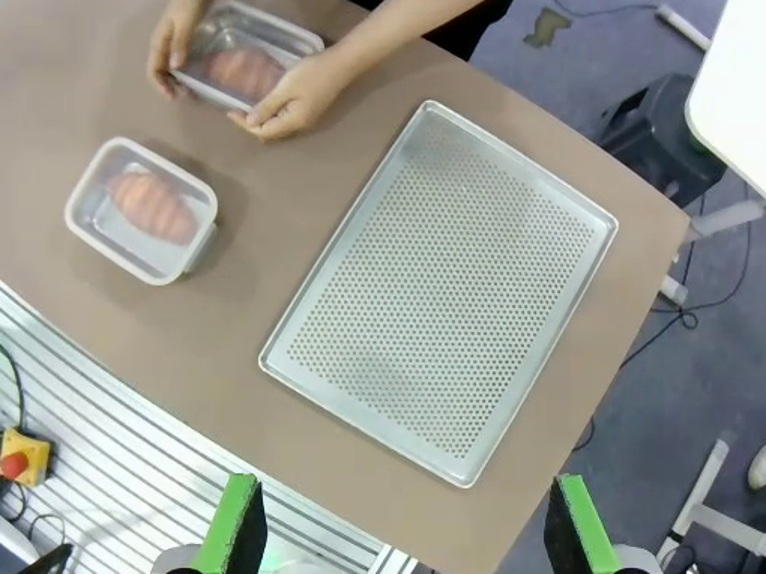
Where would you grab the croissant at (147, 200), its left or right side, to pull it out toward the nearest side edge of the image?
left
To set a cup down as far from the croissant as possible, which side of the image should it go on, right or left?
right
